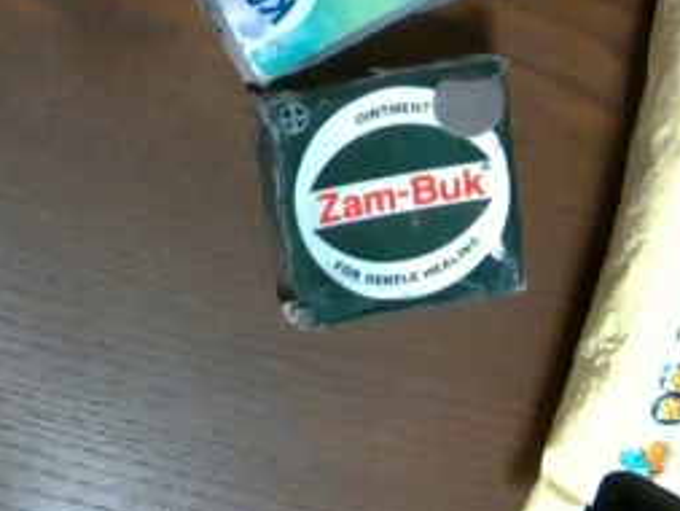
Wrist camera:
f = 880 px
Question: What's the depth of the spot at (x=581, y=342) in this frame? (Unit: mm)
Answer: 260

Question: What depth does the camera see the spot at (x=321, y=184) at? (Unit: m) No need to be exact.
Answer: 0.23

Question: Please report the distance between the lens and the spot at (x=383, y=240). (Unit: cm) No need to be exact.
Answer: 23

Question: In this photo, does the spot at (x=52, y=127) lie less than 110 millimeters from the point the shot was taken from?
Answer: No

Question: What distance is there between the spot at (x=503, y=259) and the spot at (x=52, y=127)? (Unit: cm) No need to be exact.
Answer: 13

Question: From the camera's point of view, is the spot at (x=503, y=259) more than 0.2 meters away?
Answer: Yes

